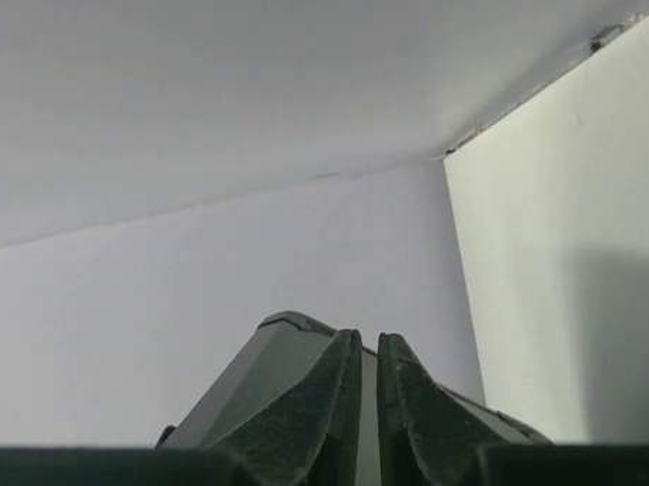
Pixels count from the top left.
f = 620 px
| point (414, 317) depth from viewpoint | 0.900 metres |
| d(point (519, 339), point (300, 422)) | 0.532 metres |
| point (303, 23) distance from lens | 0.241 metres |
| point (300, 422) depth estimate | 0.085 metres |
